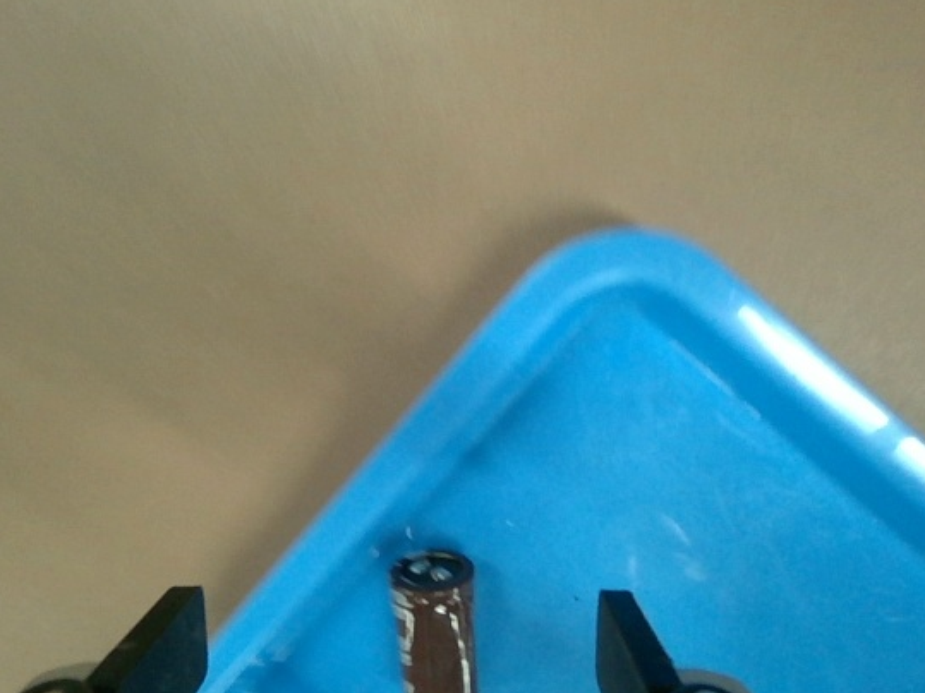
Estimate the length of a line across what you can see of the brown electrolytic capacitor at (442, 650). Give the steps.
Actual size ≈ 2.5 cm
Endpoints: (399, 653), (474, 649)
Size in the image = √((474 − 399)² + (653 − 649)²) = 75 px
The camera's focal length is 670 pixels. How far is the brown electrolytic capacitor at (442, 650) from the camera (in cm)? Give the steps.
Distance = focal length × actual size / size in the image = 670 × 2.5 / 75 = 22.3 cm
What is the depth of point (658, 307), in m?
0.20
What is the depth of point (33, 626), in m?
0.28
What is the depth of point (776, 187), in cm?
19.8
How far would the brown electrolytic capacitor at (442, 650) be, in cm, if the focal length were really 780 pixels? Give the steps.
Distance = focal length × actual size / size in the image = 780 × 2.5 / 75 = 26.0 cm
